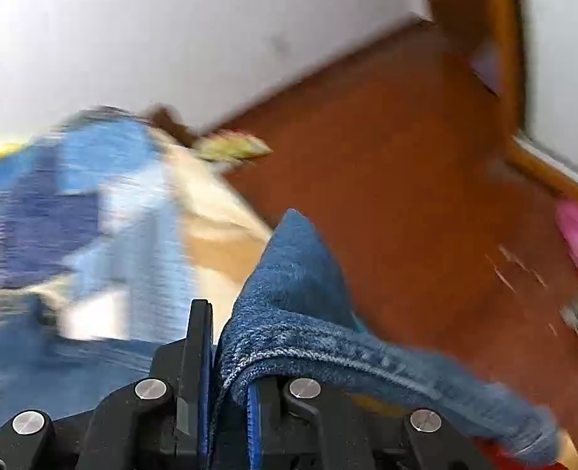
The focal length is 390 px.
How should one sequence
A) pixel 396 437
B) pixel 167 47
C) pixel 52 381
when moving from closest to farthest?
1. pixel 396 437
2. pixel 52 381
3. pixel 167 47

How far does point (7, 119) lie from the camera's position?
1189 mm

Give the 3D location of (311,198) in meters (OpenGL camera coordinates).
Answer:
(0.075, 0.119, -1.270)

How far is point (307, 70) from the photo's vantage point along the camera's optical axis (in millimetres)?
1736

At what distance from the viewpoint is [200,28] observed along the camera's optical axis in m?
1.394

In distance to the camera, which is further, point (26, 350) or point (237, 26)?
point (237, 26)

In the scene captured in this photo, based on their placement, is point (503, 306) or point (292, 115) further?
point (292, 115)

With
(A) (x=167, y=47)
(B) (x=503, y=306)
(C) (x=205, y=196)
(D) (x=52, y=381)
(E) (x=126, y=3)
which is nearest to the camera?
(D) (x=52, y=381)

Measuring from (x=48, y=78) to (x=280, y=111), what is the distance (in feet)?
3.324

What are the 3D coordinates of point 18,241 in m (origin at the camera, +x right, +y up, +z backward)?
(-0.461, -0.015, -0.556)

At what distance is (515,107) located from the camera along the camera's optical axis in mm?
899

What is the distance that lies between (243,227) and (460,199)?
0.814 meters

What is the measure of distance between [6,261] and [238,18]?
4.434 ft

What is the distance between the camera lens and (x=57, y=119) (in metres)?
1.304

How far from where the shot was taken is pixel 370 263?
3.387 feet

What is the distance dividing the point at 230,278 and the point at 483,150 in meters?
1.087

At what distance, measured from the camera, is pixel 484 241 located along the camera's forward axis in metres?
0.950

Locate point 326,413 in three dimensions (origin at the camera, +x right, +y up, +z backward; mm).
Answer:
(9, -37, -76)

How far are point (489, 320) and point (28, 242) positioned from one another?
0.967m

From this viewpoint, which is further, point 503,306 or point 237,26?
point 237,26

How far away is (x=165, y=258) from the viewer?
431mm

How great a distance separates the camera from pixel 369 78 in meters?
1.673

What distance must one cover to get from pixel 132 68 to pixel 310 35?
82.4 centimetres
